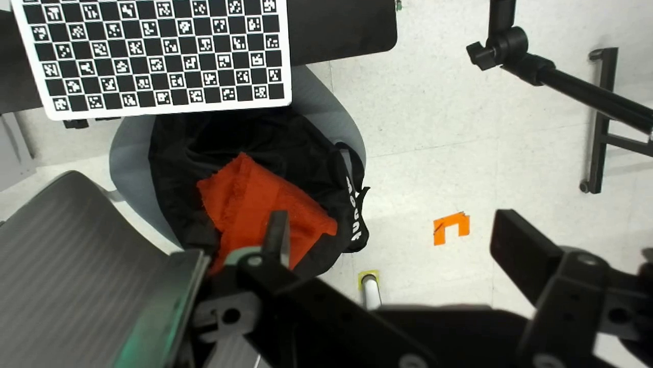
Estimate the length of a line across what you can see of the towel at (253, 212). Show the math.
Real span ≈ 18.2 cm
Edge pixels: (211, 219), (317, 203)
Apparent span = sqrt((317 - 211)^2 + (219 - 203)^2) = 107 px
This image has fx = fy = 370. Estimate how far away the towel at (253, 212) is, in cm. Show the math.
Distance from the camera = focal length * real span / apparent span = 370 * 18.2 / 107 = 62.9 cm
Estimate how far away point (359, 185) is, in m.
0.769
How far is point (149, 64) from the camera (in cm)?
46.9
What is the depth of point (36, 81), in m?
0.457
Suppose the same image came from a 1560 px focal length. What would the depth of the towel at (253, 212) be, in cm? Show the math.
Distance from the camera = focal length * real span / apparent span = 1560 * 18.2 / 107 = 265.3 cm
